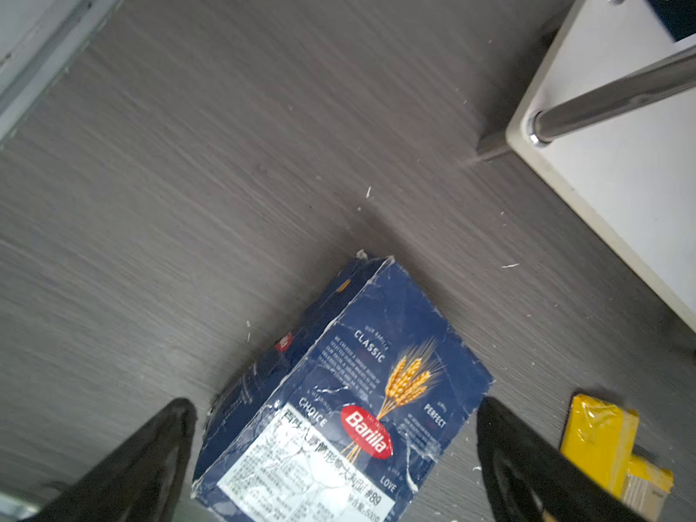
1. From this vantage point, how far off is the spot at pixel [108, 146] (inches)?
Looks like 8.3 in.
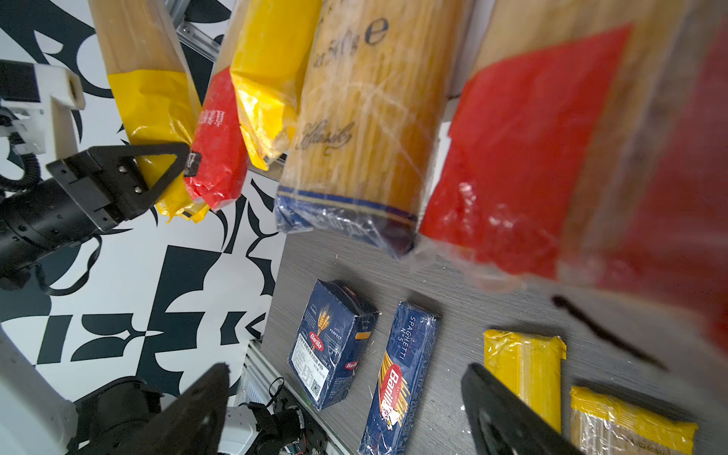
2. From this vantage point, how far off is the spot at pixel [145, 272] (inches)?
Looks like 24.2 in.
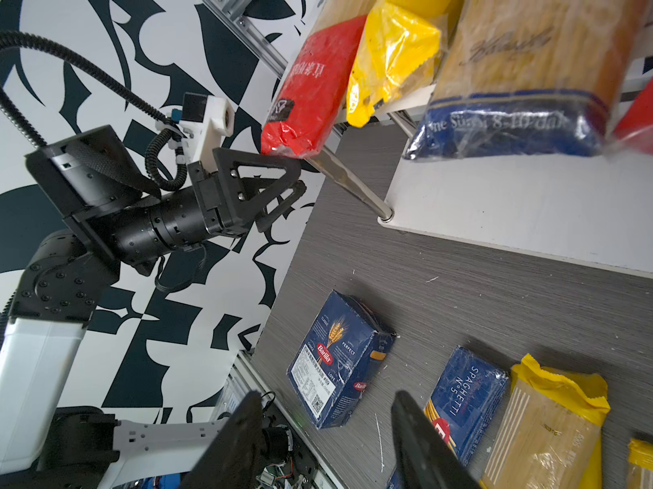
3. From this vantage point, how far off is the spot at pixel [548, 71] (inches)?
Looks like 3.9 in.
